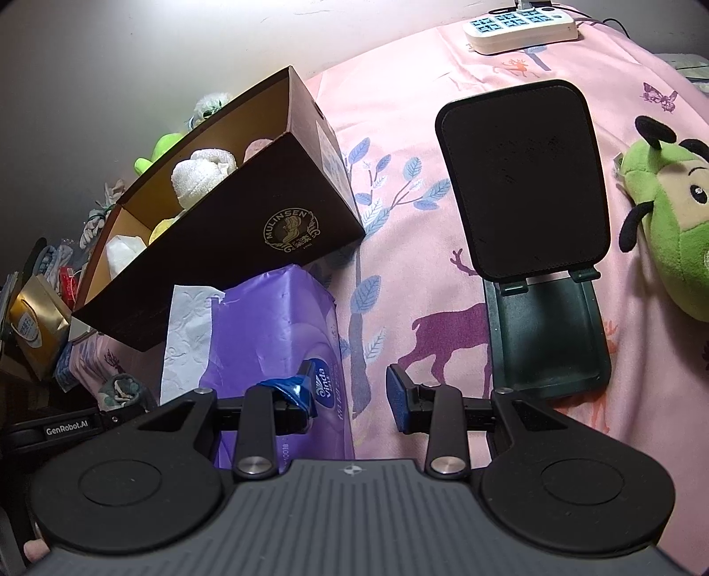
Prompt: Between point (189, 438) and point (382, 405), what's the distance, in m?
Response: 0.153

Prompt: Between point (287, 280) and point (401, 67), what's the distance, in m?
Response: 0.419

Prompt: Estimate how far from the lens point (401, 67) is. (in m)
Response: 0.427

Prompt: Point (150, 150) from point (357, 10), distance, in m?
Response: 0.587

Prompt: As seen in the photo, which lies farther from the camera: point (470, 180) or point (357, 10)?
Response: point (357, 10)

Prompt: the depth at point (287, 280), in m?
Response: 0.205

